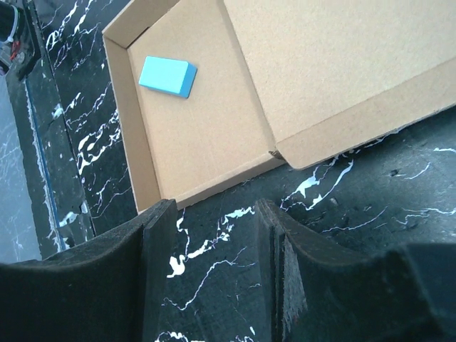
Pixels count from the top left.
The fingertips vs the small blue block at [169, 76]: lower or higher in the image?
In the image, the fingertips appear lower than the small blue block at [169, 76].
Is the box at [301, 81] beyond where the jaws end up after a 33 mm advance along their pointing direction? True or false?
True.
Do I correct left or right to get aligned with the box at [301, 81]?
Right for the box at [301, 81].
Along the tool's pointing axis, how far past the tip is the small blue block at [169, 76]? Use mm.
Roughly 148 mm.
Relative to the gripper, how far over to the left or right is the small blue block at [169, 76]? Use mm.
About 43 mm left.
